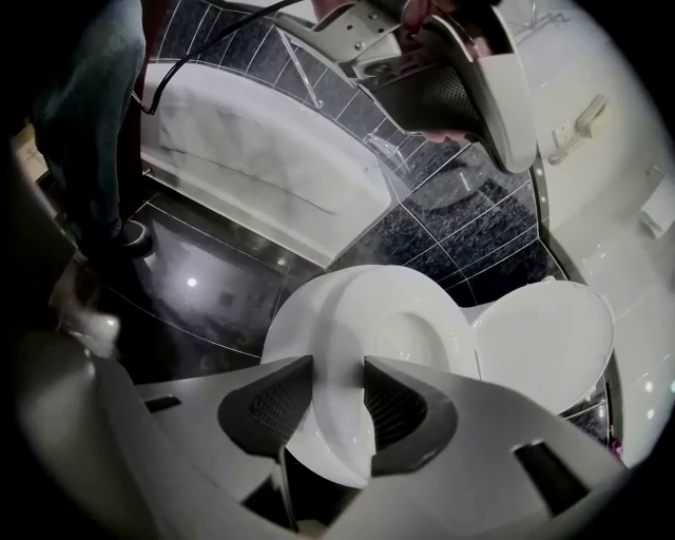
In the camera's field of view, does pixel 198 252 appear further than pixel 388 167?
No

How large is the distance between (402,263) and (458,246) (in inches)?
9.27

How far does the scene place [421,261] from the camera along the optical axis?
0.617 m

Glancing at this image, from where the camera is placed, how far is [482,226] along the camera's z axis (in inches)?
17.33

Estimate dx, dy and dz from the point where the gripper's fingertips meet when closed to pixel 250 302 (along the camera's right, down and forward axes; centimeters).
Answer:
(-27.2, 3.7, 35.4)

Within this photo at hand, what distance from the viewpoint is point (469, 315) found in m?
0.407

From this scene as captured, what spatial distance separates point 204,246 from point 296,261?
34.8 cm

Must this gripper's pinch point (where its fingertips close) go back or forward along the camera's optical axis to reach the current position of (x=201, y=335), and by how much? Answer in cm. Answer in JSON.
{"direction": "forward", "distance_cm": 22.6}

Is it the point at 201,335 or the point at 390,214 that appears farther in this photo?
the point at 390,214

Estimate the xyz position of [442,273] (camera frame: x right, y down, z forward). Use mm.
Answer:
(484, 0, 665)

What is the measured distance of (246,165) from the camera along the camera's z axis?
38.5 cm

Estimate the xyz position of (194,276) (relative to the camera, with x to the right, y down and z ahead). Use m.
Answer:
(-0.428, 0.009, 0.376)

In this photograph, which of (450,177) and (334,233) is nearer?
(450,177)

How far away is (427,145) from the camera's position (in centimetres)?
42.6

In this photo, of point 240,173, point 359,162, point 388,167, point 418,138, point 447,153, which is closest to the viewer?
point 447,153

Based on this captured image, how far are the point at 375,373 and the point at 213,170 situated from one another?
0.665m

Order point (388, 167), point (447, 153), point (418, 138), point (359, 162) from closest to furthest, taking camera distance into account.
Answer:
point (447, 153), point (418, 138), point (388, 167), point (359, 162)

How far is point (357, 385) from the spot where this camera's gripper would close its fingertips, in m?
0.036

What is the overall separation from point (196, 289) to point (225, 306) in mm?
99

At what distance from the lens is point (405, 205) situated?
43.9 cm

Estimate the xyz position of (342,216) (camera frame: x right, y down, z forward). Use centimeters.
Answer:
(1.2, -19.5, 52.4)

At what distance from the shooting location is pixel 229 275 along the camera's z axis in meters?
0.447

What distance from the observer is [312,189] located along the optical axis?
45.2 cm

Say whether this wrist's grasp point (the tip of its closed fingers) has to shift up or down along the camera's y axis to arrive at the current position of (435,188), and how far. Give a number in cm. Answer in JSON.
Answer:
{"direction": "up", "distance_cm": 29.8}

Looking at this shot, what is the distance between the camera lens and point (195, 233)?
0.417 m

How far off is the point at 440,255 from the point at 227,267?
2.587 feet

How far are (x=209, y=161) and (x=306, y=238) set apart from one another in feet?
1.449
